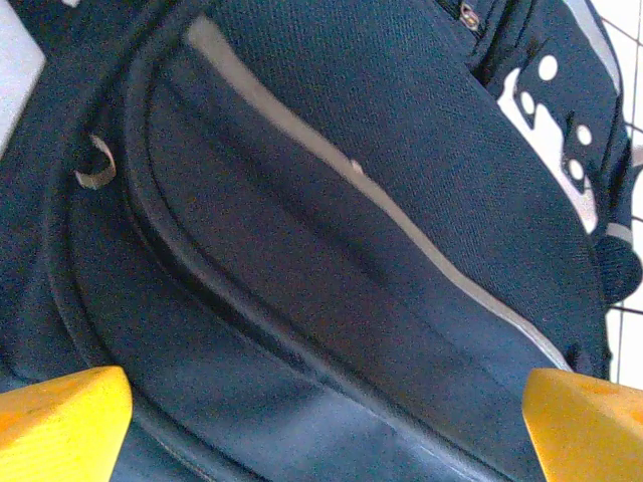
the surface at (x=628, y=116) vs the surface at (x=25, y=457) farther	The surface at (x=628, y=116)
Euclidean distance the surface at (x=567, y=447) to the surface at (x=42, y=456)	98 millimetres
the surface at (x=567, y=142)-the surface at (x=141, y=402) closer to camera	The surface at (x=141, y=402)
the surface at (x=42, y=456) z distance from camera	66 millimetres
